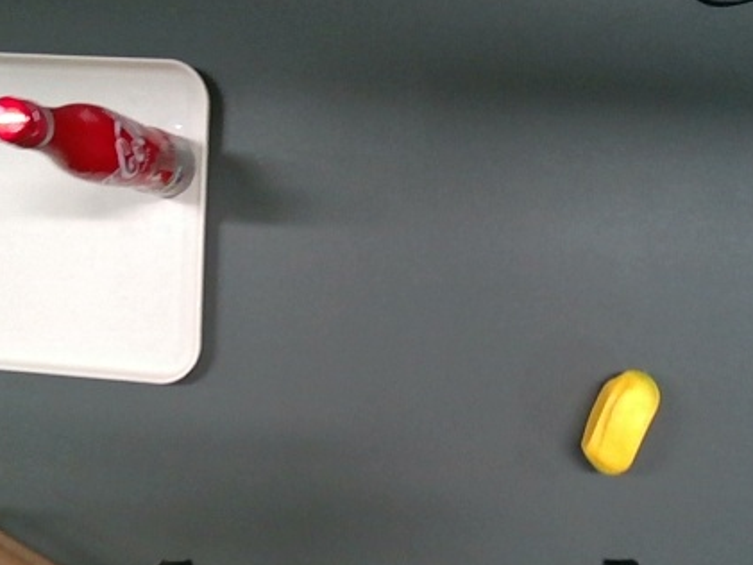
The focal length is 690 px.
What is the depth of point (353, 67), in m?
0.554
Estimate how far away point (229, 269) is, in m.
0.577
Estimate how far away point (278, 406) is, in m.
0.585
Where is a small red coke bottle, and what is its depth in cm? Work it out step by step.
Pixel: (97, 143)
Opposite edges: (77, 176), (103, 107)
Apparent span = sqrt((103 - 77)**2 + (176 - 107)**2) = 74 px
Real span ~ 4.9 cm
Depth = focal length * real span / apparent span = 690 * 4.9 / 74 = 45.7 cm
